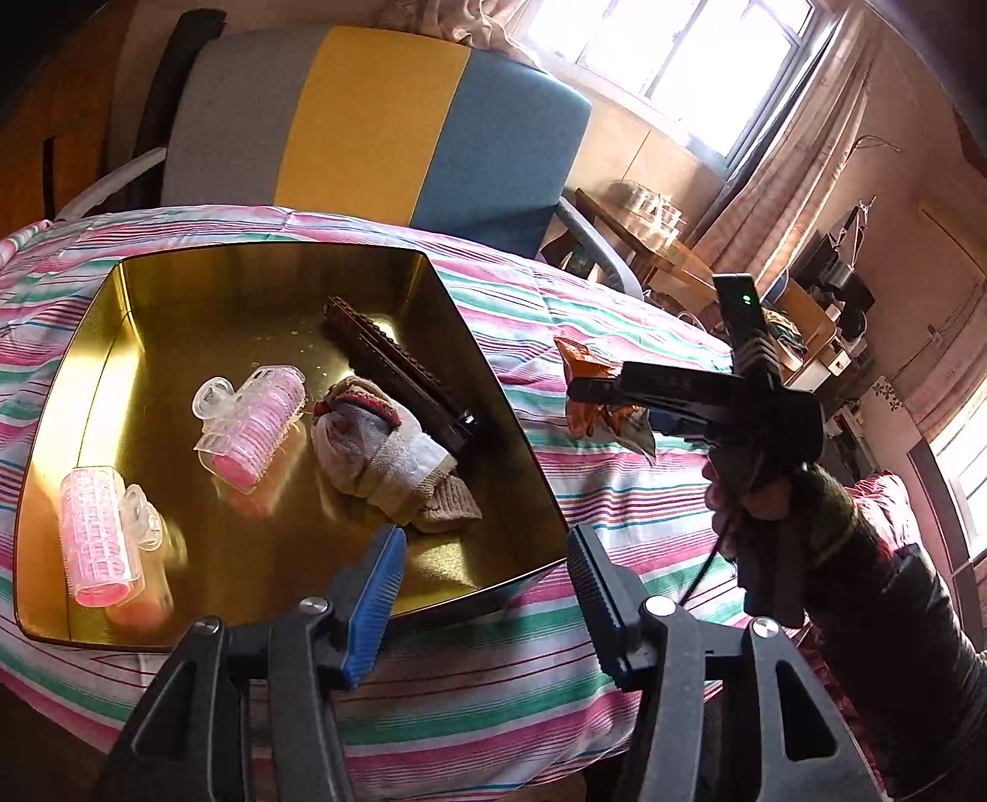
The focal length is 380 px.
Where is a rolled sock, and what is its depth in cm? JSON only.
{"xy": [383, 445], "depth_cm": 17.1}
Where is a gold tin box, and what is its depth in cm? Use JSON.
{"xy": [468, 345], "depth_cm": 24.1}
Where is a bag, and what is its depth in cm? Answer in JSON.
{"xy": [586, 369], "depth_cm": 27.5}
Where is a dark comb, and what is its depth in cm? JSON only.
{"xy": [395, 364], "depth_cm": 24.0}
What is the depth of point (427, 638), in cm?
16.5
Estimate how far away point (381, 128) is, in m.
0.672
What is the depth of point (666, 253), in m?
0.926
